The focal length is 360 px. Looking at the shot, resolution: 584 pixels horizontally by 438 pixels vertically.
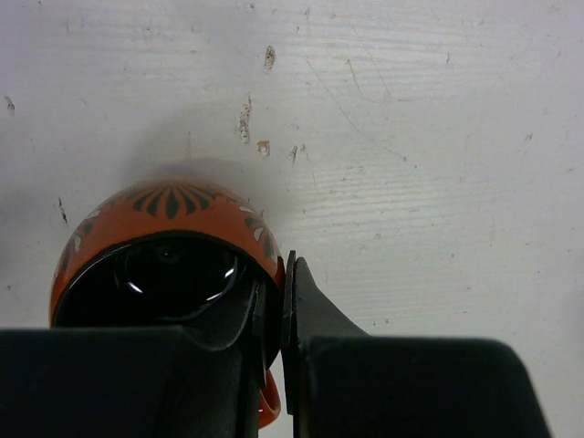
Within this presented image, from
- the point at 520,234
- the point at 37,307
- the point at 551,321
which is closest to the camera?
the point at 37,307

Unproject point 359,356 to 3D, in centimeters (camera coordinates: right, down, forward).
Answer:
(0.7, 1.4, 3.8)

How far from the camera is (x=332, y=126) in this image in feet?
0.538

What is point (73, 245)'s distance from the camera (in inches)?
4.61

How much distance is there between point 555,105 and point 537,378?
197 millimetres

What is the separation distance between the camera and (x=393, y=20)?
0.489ft

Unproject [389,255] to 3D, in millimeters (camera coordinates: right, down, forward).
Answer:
(51, 18, 196)

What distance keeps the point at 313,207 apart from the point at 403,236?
0.176 feet

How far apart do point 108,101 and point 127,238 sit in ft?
0.235

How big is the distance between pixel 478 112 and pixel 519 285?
115 millimetres

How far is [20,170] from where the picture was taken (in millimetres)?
154

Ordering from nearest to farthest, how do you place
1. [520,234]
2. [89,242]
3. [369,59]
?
[89,242], [369,59], [520,234]

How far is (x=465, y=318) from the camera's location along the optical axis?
0.224 meters

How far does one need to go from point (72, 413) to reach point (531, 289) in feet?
0.828

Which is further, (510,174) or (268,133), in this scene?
(510,174)

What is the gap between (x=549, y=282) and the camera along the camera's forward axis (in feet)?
0.725

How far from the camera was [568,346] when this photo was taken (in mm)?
248

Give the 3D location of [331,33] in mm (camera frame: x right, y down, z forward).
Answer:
(14, -79, 148)

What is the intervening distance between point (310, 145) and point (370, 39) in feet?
0.169

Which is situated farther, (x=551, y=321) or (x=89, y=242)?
(x=551, y=321)

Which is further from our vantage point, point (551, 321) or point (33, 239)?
point (551, 321)

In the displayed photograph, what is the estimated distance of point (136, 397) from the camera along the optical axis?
0.036 metres

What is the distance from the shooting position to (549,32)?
160 mm
